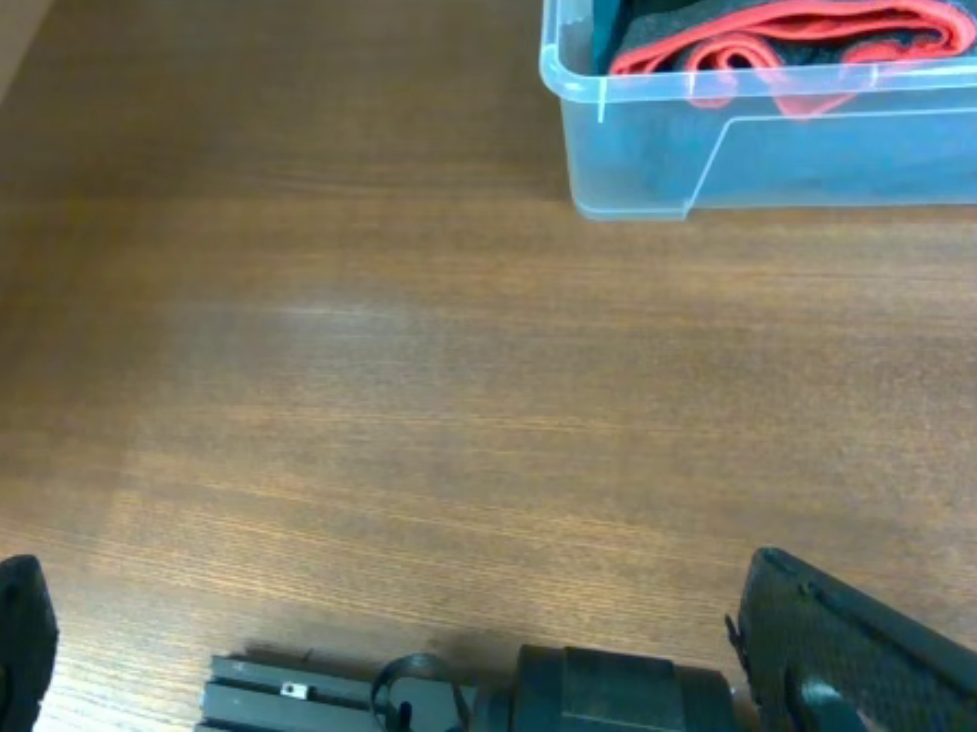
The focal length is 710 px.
Give me the side offset to the container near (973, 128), measured from the fingertips. In m, please.
Answer: 0.293 m to the right
Which direction, up or down in its own view, must the hand go to point right at the container?
Answer: Up
Along the tool's pointing axis, how far past the tip is the container, in m?
Answer: Roughly 0.302 m
